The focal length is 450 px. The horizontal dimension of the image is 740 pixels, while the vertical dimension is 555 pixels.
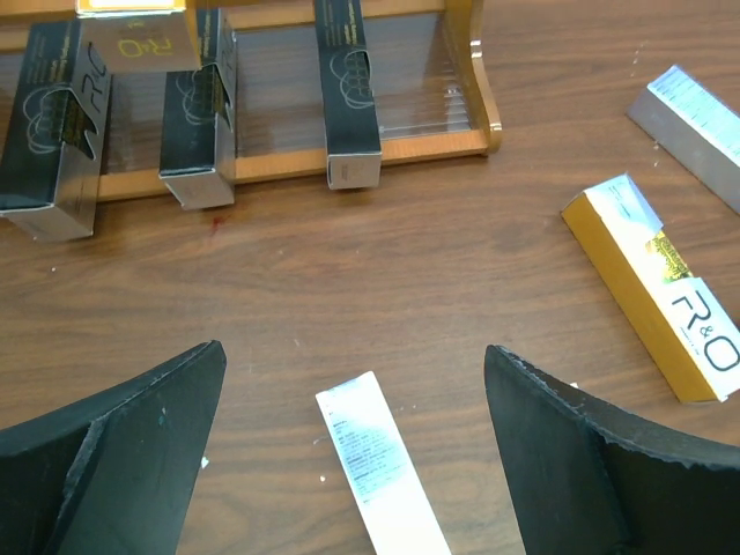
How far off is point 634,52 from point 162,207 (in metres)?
0.502

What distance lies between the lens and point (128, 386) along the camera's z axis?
0.104 m

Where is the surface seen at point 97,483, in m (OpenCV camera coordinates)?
(-0.051, 0.037, 0.082)

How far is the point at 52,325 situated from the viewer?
1.160ft

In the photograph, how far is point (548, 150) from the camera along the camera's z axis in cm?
43.0

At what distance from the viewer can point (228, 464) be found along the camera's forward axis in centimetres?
32.8

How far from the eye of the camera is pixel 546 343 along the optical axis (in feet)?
1.209

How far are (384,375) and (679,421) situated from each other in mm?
237

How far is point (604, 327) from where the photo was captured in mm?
375

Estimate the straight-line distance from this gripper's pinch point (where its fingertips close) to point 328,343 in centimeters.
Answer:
21.6

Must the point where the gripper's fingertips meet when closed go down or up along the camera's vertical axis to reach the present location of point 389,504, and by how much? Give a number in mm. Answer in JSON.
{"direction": "down", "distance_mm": 120}

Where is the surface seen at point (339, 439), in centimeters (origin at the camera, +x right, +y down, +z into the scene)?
(-2.6, 10.6, 30.1)

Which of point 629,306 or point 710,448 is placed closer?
point 710,448

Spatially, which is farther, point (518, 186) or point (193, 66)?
point (518, 186)

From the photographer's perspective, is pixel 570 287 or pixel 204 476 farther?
pixel 570 287

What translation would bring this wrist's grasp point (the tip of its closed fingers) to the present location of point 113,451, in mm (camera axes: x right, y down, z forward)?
(-43, 9, -61)

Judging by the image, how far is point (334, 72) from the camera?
1.177 feet

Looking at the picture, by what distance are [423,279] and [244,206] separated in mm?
169

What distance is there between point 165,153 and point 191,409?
0.263 meters

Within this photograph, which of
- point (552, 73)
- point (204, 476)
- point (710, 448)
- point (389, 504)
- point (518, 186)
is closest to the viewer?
point (710, 448)

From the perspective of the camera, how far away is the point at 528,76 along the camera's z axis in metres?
0.458

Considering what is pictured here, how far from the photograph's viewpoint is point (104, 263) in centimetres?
37.2

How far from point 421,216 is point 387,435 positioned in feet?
0.624

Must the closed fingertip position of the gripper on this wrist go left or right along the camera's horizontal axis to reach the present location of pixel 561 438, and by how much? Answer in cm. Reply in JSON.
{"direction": "right", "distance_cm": 4.5}

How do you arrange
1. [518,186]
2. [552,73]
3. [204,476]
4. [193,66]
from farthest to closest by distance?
[552,73], [518,186], [204,476], [193,66]

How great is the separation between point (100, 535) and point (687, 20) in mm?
662

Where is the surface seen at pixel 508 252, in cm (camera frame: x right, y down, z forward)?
(11.4, -2.5, 39.3)
